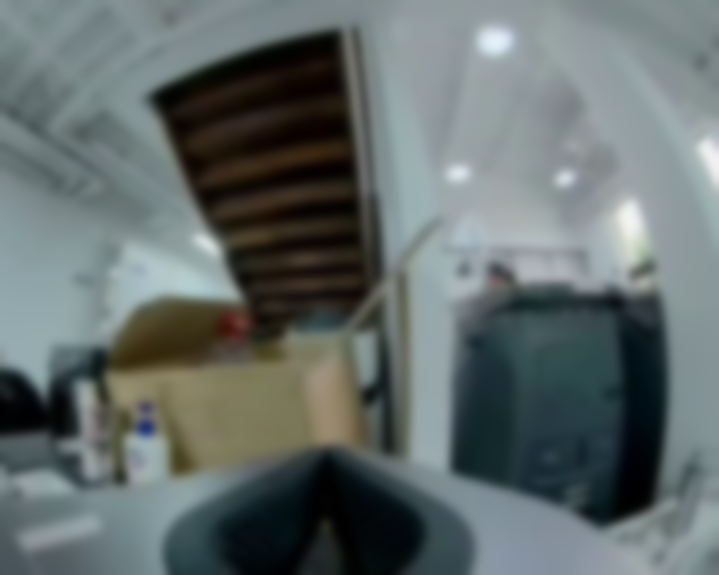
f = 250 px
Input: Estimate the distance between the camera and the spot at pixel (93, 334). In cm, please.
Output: 166 cm.
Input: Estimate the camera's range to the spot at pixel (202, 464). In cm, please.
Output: 32 cm.
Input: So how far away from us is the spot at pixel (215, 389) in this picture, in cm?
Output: 33 cm.
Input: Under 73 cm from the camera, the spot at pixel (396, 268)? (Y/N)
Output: Y.
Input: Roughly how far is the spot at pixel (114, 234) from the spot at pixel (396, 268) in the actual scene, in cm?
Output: 313 cm.
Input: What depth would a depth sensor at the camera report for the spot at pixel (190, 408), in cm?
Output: 33 cm.
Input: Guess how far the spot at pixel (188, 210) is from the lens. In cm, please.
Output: 232 cm.
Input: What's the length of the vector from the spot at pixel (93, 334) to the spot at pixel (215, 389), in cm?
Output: 265 cm.
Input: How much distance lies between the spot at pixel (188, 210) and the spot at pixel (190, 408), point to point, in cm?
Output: 268 cm.
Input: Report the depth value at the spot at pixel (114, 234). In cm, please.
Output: 200 cm.
